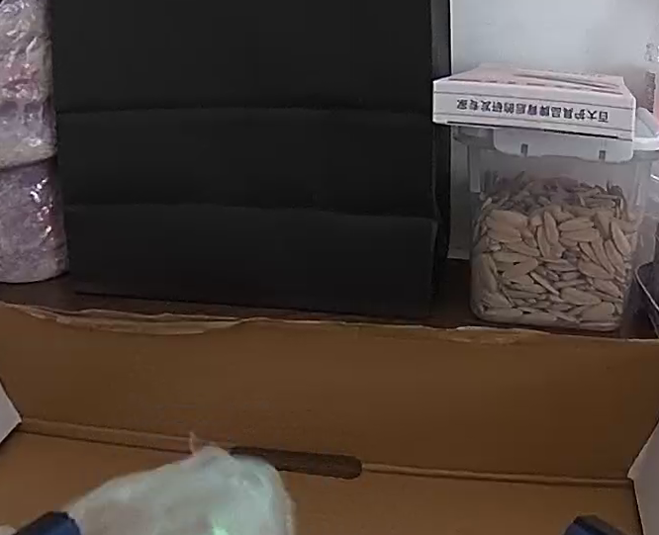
Q: what depth is the spot at (141, 466) at
Give it in cm.
A: It's 30.6 centimetres away.
Q: At what distance from the camera does the spot at (620, 507) appear? Give it in cm.
A: It's about 26.9 centimetres away.
Q: Compute the norm of the vector from the spot at (620, 507) to the spot at (413, 44). Give it in cm.
A: Roughly 25.8 centimetres in a straight line.
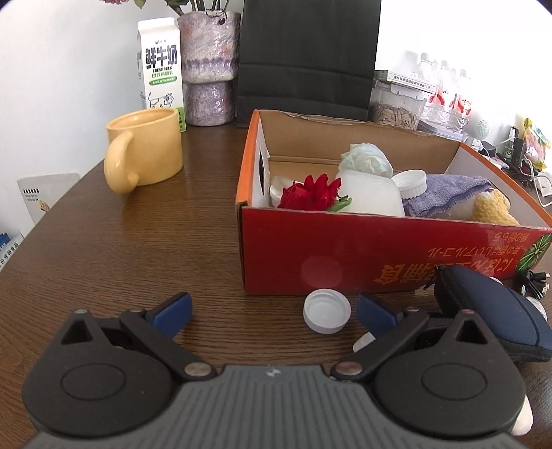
Q: what depth is the spot at (145, 275) at
Give it in cm.
A: It's 17.3 centimetres away.
Q: At what distance from the camera does the spot at (391, 157) appear? Give it in cm.
A: It's about 33.4 centimetres away.
Q: Compute the norm of the vector from the spot at (391, 157) to the spot at (145, 275). Give it in cm.
A: Roughly 34.0 centimetres in a straight line.
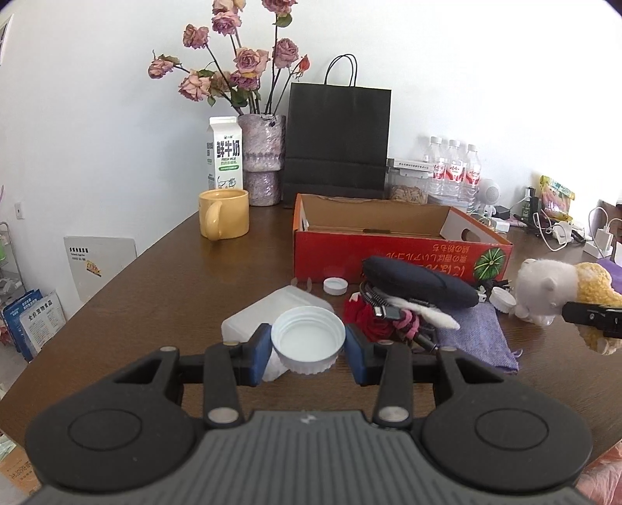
Q: what depth is the spot at (302, 161) at
Give it in cm.
A: It's 68.7 centimetres away.
Q: At what distance from the camera does the spot at (137, 216) appear? Give it in cm.
A: It's about 86.3 centimetres away.
Q: Compute the norm of the vector from the spot at (128, 400) to the spot at (339, 138). Give it in cm.
A: Roughly 70.0 centimetres in a straight line.
